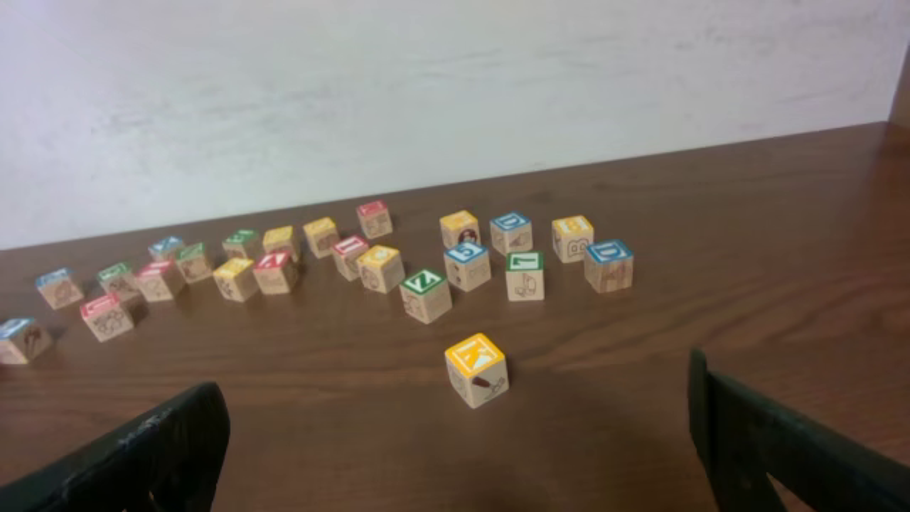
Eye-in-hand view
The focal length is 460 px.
What's the sideways direction that gets the gripper in line with the yellow block at (475, 354)? Answer: Right
If I jog the gripper right, will it be heading away from the green-edged block at (424, 279)? Answer: Yes
